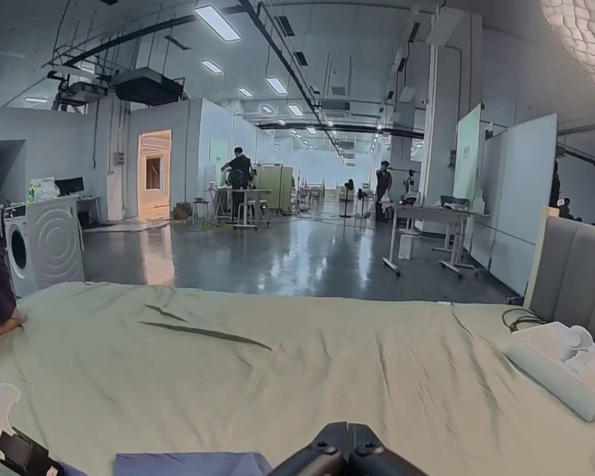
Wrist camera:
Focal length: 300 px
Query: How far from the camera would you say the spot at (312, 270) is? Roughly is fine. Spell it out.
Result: three hundred eleven centimetres
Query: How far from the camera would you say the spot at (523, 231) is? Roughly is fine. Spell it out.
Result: two hundred thirty-five centimetres
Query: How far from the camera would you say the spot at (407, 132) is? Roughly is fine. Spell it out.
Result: six hundred fifty-four centimetres
